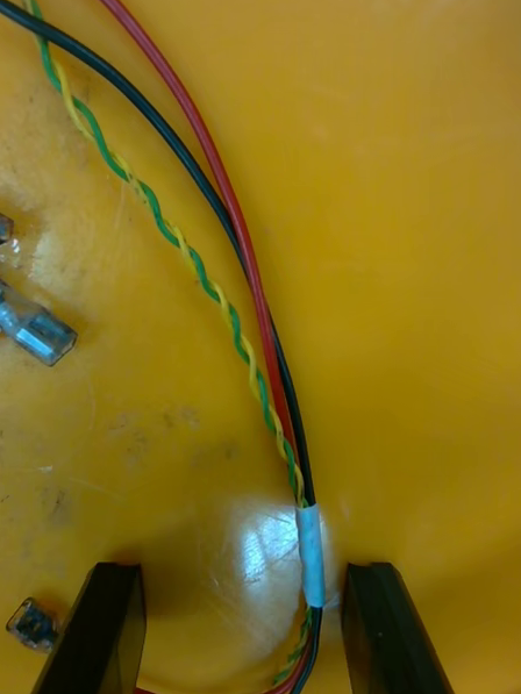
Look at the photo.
Calculate the distance from the spot at pixel (419, 364) to the spot at pixel (443, 471). [mm] Number only. 24
Work out how far the spot at pixel (101, 520) is from the spot at pixel (277, 14). [mm] Number only. 94
camera to the spot at pixel (443, 471) distance pls
[mm] Number only. 90
How far does the spot at pixel (419, 364) lie from the point of view of this shot in mm? Number only. 82
How much distance separates the camera from the spot at pixel (439, 254) in mm? Number only. 75
I'd like to know which is nearer the camera: the spot at pixel (172, 183) or the spot at pixel (101, 520). spot at pixel (172, 183)
Along the viewing direction, how far away is the spot at pixel (277, 14) in mm? Number only. 64
